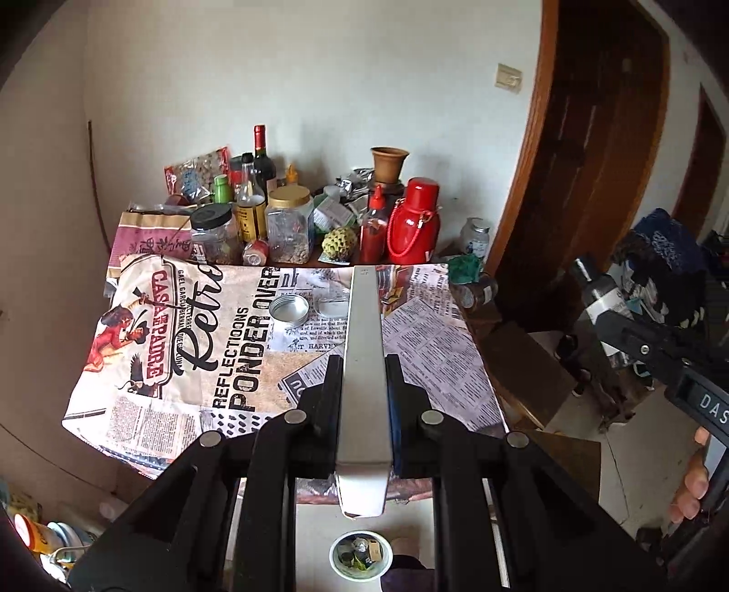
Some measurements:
Give the position of the round metal lid in the camera frame (x right, y down, z forward), in cm.
Answer: (-14.1, 2.9, 50.2)
